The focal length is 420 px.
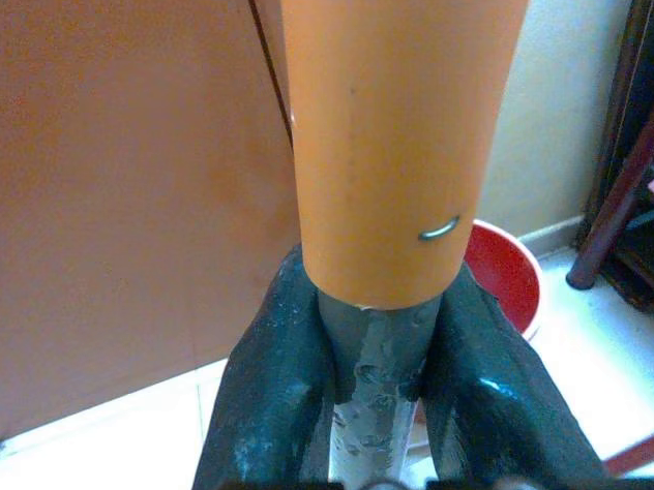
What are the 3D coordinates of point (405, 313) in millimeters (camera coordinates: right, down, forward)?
(12, 10, 62)

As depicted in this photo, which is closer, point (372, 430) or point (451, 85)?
point (451, 85)

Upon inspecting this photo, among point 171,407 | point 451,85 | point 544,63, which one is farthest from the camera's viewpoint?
point 171,407

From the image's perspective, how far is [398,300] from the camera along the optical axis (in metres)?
0.060

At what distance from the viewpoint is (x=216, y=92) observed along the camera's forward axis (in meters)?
0.500

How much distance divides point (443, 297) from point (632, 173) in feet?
2.422

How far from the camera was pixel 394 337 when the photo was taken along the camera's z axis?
6.5cm

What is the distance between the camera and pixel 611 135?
680 mm

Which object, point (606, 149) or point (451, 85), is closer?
point (451, 85)

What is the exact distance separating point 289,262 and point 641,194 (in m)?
0.768

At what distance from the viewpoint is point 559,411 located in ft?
0.192

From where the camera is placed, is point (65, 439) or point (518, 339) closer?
point (518, 339)

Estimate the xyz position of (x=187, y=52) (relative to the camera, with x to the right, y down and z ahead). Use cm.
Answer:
(-15.1, -21.0, 45.8)

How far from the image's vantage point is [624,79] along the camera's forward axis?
2.023ft

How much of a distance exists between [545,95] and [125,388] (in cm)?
100.7

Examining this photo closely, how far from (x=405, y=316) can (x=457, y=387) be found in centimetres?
1.2

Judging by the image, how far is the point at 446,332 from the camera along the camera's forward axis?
66 millimetres

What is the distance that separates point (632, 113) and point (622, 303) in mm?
405

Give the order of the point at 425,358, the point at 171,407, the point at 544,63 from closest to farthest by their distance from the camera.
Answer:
the point at 425,358 → the point at 544,63 → the point at 171,407

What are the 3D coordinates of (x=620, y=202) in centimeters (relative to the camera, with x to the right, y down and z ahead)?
(48.5, -7.1, 68.9)

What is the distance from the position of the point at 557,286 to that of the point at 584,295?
0.171 feet

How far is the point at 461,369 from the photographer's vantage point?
0.060m

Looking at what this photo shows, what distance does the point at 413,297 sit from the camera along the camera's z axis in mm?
61
